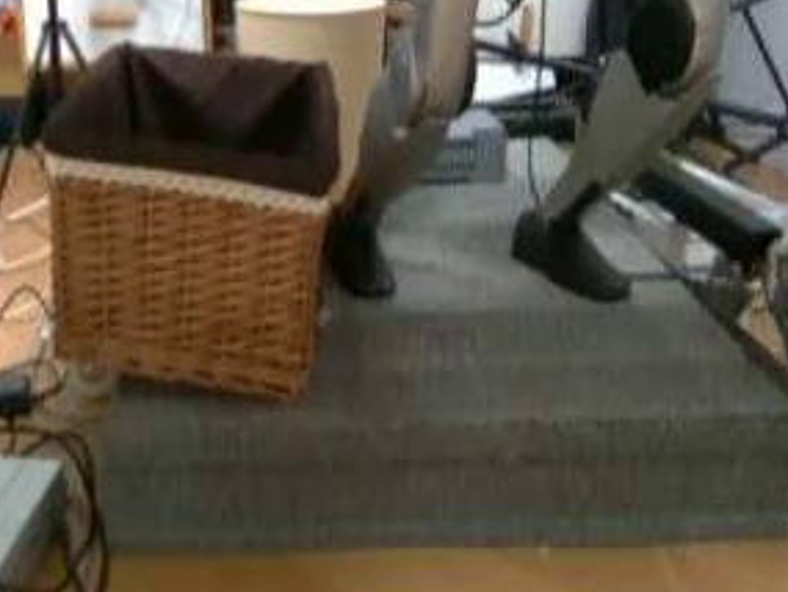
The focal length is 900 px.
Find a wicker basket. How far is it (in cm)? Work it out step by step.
Location: (186, 278)
Edges: (53, 260), (316, 298)
Span in pixels = √((316 − 53)² + (298 − 260)²) = 266 px
True span ≈ 29.1 cm
Depth = focal length × true span / span in pixels = 900 × 29.1 / 266 = 98.5 cm
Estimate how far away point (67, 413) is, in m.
1.243
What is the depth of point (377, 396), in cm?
101.4
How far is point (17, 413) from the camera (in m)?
1.250
